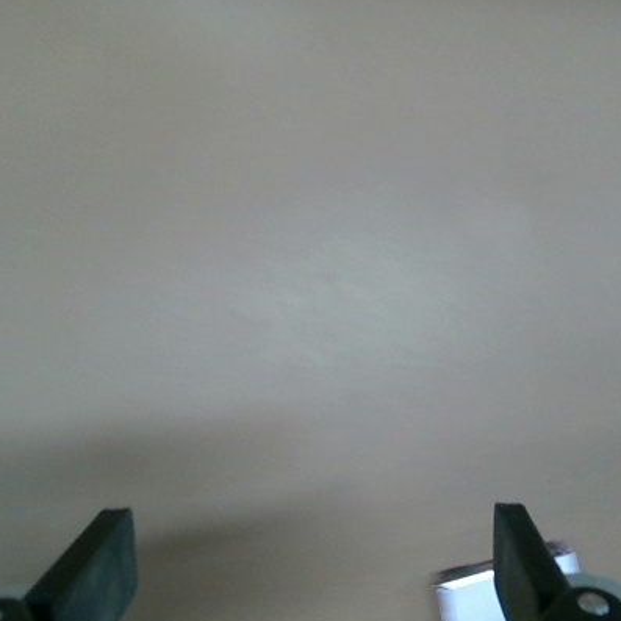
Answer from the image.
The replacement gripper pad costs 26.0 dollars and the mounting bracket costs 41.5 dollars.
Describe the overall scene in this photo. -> A plain, pale greyish surface fills most of the view, with a soft bright patch near the middle and blurry shadows lower down. Two dark gripper fingers poke in at the bottom corners. A partly visible object with a bright, whitish face and a dark edge sits near the bottom right.
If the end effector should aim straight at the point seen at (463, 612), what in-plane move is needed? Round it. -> Right by 7 centimeters, then down by 13 centimeters.
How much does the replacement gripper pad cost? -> The replacement gripper pad costs 26.0 dollars.
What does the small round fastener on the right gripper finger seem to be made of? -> Shiny metal
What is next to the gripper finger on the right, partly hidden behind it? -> A pale, bright object with a dark edge is partly hidden behind the right finger.
